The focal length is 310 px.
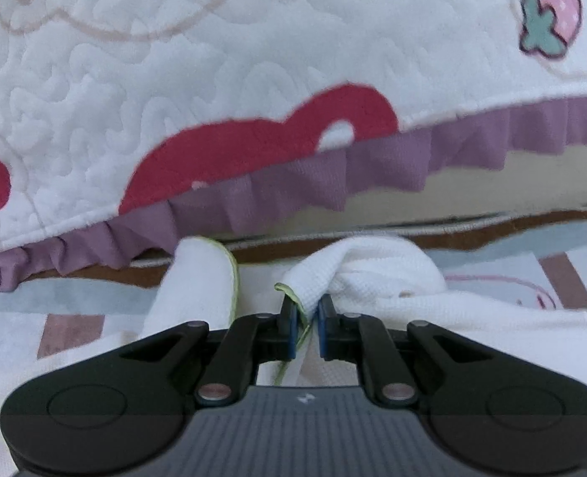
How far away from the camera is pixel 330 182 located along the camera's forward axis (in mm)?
223

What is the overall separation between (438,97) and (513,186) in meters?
0.133

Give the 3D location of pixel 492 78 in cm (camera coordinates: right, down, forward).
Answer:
(14.1, -11.5, 16.8)

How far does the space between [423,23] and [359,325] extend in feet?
0.576

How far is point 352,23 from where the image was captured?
14.6cm

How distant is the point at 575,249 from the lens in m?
0.212

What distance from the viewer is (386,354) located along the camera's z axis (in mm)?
75

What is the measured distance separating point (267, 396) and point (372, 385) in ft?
0.076

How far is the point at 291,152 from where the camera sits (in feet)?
0.669

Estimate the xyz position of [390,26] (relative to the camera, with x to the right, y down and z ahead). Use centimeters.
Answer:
(5.6, -12.6, 14.7)

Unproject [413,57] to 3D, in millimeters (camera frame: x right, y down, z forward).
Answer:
(74, -114, 161)

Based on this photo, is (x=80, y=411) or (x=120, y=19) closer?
(x=80, y=411)

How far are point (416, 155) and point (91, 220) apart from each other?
26.3 centimetres

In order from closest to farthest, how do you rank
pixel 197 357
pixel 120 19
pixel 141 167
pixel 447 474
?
pixel 447 474, pixel 197 357, pixel 120 19, pixel 141 167

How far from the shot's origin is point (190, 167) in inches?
8.04

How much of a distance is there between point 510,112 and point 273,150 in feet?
0.615

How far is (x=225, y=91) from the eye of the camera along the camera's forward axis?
0.557 feet

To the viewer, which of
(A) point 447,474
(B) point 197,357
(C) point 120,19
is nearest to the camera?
(A) point 447,474

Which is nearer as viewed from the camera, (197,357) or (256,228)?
(197,357)

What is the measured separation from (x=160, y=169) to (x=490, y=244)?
266 mm

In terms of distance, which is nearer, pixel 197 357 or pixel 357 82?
pixel 197 357

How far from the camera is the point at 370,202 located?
0.238 metres

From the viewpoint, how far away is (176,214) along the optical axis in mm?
226
